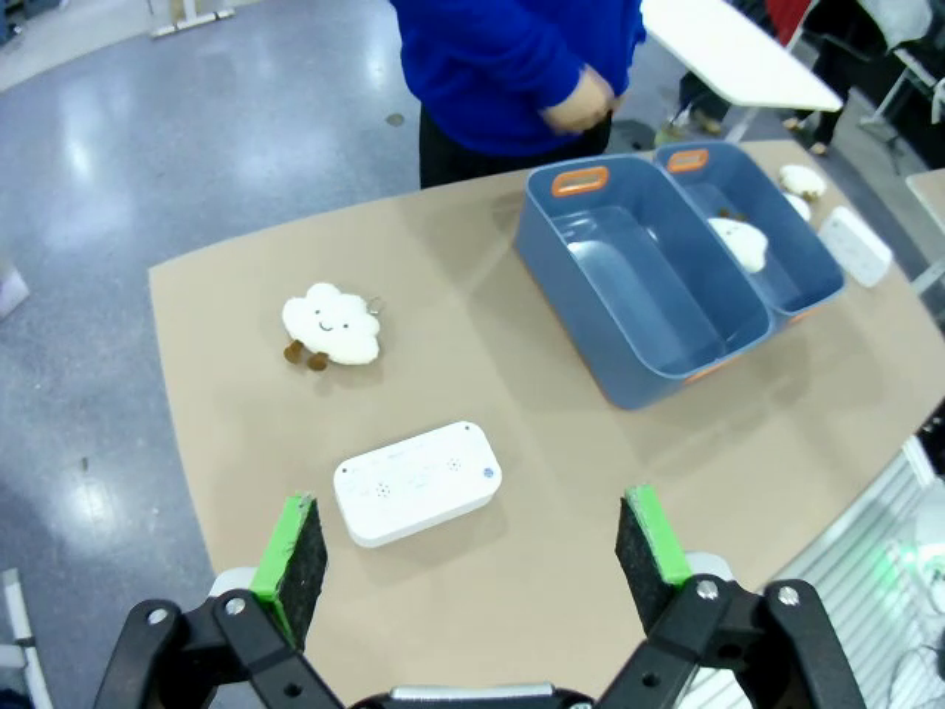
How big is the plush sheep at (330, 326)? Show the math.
Physical size ≈ 9.0 cm
Edge pixels: (287, 328), (379, 324)
Size in pixels = sqrt((379 - 287)^2 + (328 - 324)^2) = 92 px
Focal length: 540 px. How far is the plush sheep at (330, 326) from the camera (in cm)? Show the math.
Distance from the camera = focal length * physical size / size in pixels = 540 * 9.0 / 92 = 52.8 cm
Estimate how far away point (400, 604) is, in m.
0.43
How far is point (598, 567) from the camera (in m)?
0.47
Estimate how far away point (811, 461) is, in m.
0.56
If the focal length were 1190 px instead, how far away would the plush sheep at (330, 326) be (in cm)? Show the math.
Distance from the camera = focal length * physical size / size in pixels = 1190 * 9.0 / 92 = 116.4 cm
